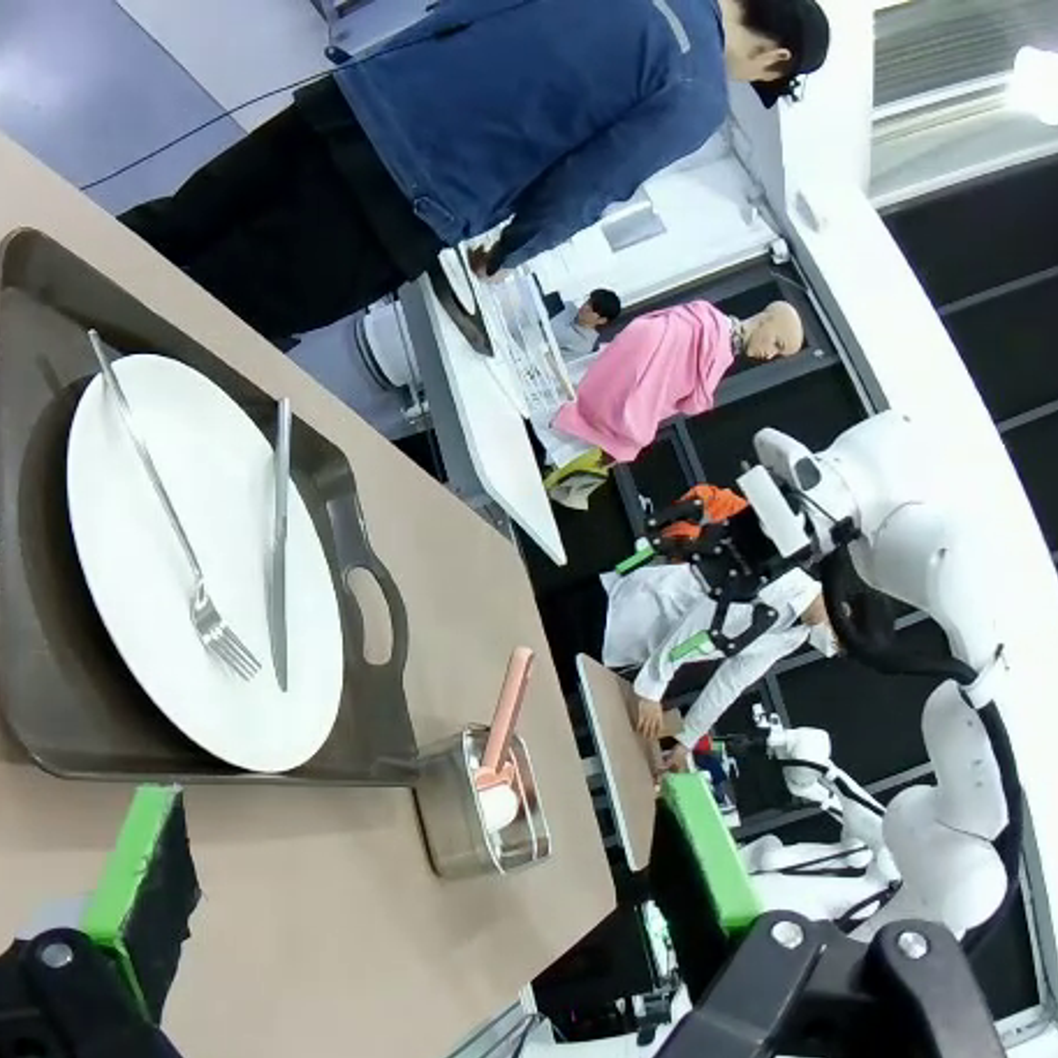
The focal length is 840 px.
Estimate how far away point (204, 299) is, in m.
0.62
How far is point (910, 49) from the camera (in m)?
3.13
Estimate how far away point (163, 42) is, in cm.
247.3
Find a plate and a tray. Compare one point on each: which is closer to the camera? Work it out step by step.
Plate: pixel (214, 457), depth: about 51.5 cm
Tray: pixel (75, 707), depth: about 35.0 cm
Comparison: 35.0 < 51.5
Closer to the camera: tray
